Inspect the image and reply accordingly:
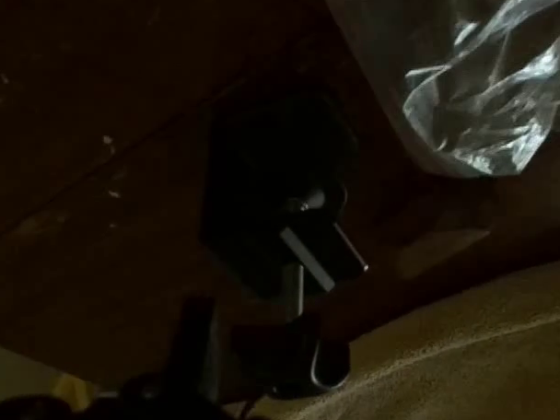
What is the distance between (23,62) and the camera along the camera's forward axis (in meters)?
0.274

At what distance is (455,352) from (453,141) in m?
0.233

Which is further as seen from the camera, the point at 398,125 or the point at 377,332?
the point at 377,332

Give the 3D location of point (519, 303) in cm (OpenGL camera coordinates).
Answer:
(13.7, -5.4, -38.8)

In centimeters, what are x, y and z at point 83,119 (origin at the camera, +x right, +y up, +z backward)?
(-8.7, 4.0, -29.8)

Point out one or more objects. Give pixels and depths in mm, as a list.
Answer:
- towel (445, 389): 492 mm
- bag (538, 58): 242 mm
- black clamp (272, 169): 277 mm
- shiny metal rod (294, 289): 247 mm

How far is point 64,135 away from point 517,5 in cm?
19.7

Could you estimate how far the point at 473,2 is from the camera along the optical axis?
0.694 ft

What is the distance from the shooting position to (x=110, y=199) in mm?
341

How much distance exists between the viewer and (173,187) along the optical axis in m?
0.333

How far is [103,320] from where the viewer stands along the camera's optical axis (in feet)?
1.440

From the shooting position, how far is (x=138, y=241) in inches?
14.55

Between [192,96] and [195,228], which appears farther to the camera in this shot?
[195,228]

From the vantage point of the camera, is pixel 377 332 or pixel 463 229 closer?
pixel 463 229

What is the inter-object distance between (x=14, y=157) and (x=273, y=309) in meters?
0.184

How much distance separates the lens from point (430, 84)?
23.6 cm

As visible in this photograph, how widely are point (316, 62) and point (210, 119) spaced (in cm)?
5.5

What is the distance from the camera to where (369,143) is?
30.9cm
